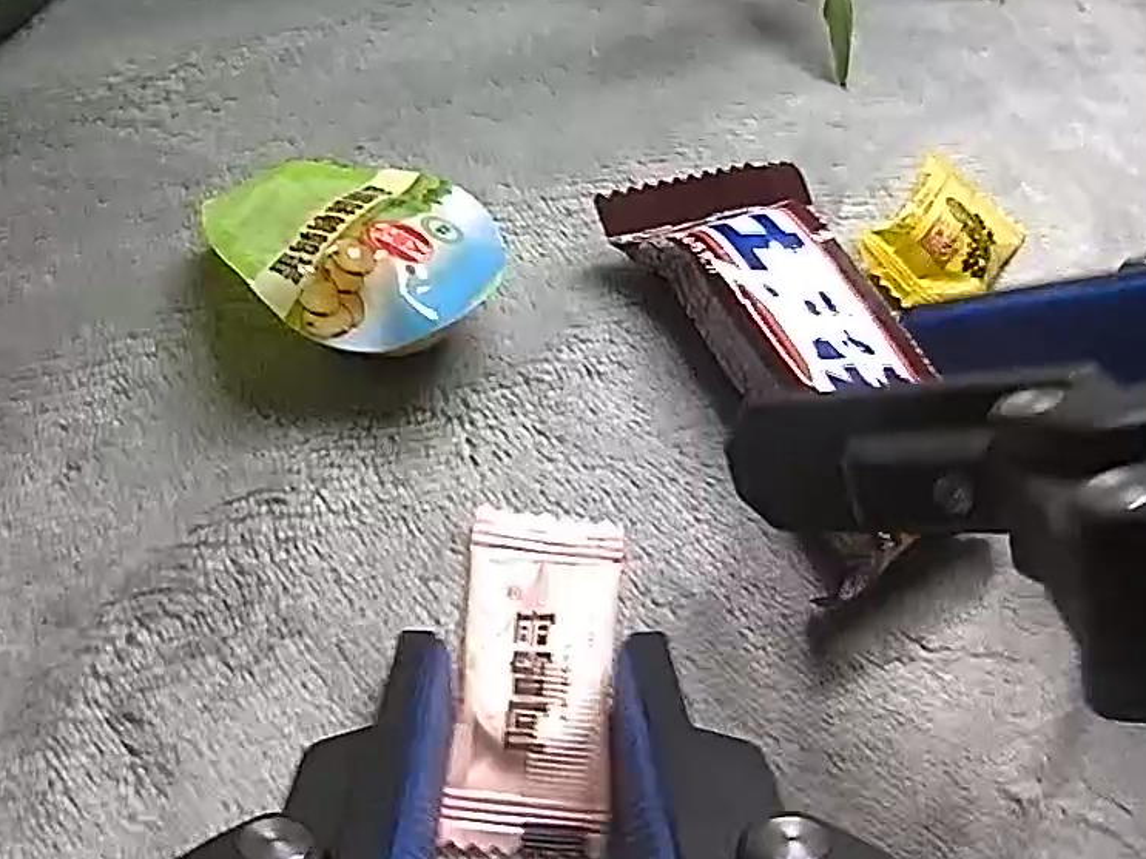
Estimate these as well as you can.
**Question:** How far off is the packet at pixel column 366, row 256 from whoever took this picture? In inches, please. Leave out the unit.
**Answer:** 5.4

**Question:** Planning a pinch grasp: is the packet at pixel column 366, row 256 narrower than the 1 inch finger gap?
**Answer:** no

